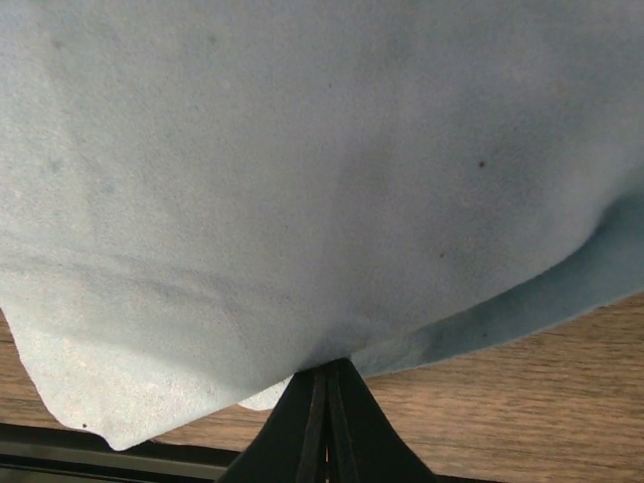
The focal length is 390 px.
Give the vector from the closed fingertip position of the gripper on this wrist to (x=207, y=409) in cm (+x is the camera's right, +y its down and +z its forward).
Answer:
(-3.0, 0.8, 0.4)

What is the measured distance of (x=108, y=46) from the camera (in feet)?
0.209

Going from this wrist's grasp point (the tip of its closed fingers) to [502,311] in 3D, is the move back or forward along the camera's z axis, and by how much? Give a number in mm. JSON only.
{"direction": "back", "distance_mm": 18}

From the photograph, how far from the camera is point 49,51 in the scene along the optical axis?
0.212 ft

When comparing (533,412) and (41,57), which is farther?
(533,412)

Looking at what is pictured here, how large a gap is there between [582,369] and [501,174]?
0.182 ft

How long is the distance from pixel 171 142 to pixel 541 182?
0.064 metres

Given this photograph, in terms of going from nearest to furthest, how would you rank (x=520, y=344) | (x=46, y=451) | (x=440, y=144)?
(x=440, y=144)
(x=520, y=344)
(x=46, y=451)

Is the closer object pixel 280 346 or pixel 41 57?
pixel 41 57

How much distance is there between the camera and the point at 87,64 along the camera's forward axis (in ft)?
0.215

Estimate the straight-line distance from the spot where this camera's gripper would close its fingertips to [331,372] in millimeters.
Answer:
14

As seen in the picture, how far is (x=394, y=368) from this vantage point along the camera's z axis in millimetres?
88

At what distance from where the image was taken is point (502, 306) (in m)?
0.077

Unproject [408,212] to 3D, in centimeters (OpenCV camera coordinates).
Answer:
(1.5, -0.5, 6.9)

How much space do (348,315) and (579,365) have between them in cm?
5.5

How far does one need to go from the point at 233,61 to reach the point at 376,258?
0.042 meters

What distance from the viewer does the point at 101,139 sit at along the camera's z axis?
0.234ft

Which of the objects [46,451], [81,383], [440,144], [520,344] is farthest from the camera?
[46,451]

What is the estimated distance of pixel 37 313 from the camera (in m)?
0.095

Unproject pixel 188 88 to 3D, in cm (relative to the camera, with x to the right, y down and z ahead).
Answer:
(-2.2, -2.5, 6.5)

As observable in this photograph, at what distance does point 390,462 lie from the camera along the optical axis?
0.175 feet

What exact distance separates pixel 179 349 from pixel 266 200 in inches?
1.78

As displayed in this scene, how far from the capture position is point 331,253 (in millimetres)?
75

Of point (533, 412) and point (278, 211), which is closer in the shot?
point (278, 211)

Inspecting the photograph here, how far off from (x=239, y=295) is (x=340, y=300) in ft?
0.070

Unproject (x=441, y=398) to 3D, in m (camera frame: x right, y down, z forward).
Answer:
(0.031, 0.040, 0.099)

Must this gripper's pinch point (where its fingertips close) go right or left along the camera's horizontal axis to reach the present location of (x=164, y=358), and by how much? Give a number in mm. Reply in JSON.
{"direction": "left", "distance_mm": 39}
